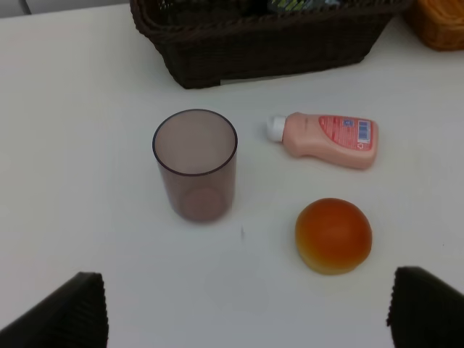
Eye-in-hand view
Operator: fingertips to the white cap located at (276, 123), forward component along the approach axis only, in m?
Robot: Around 0.341 m
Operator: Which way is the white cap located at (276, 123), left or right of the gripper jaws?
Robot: Right
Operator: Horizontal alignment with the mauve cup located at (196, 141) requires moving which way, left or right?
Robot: Left
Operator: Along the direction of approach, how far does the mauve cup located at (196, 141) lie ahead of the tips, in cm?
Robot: Around 26.1 cm
